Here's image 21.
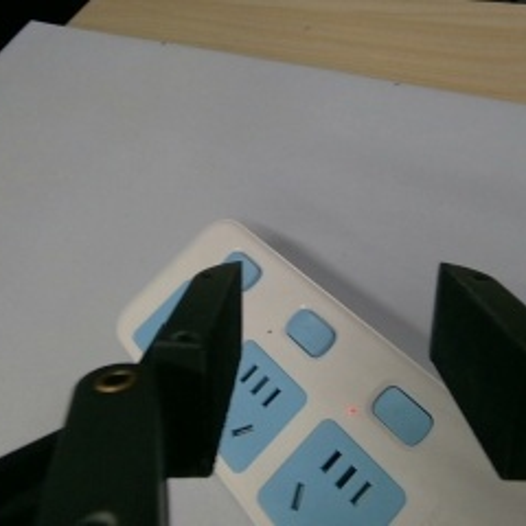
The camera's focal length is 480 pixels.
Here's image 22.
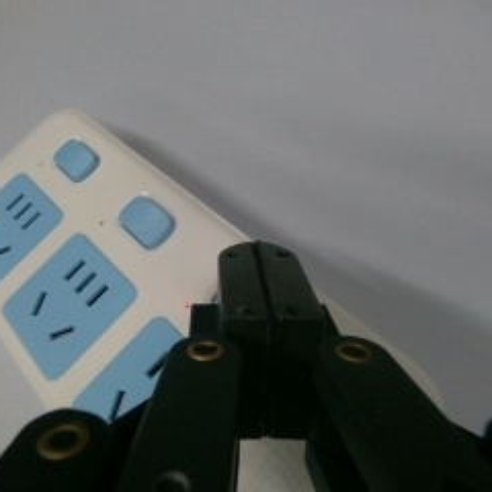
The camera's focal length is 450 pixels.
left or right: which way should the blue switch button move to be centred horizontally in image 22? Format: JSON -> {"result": "right"}
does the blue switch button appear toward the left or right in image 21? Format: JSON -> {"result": "right"}
